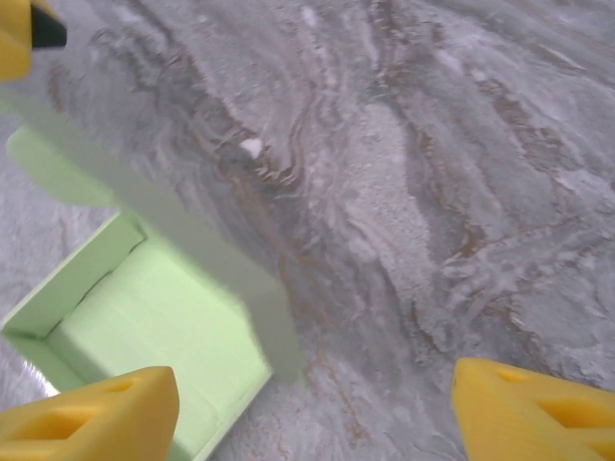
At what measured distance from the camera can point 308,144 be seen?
34.8cm

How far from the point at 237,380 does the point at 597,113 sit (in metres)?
0.398

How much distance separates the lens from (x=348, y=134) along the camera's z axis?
353 mm

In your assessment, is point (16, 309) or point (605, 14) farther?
point (605, 14)

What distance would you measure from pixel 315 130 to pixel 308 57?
0.304 ft

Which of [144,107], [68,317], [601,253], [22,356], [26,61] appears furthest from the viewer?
[144,107]

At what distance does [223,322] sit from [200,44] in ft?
0.944

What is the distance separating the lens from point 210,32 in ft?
1.341

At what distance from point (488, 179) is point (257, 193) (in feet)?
0.646

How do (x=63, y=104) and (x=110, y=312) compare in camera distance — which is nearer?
(x=110, y=312)

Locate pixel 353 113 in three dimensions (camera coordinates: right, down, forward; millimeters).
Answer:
(43, -108, 363)

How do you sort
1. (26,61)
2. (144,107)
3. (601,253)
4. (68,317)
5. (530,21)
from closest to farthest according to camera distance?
(26,61)
(68,317)
(601,253)
(144,107)
(530,21)

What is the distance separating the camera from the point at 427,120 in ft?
1.183

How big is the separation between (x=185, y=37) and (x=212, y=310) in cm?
29.1

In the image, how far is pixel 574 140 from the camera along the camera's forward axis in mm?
352

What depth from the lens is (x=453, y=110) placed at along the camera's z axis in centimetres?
36.5

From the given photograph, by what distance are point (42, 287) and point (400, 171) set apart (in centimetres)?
27.9

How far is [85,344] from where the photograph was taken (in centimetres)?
27.3

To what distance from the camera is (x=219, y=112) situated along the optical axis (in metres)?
0.363

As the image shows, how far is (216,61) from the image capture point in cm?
39.1

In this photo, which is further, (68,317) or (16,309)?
(68,317)

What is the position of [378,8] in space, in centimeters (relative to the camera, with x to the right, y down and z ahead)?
(7.8, -24.3, 42.6)

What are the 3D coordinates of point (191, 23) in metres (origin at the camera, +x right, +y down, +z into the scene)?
(-0.124, -0.220, 0.415)
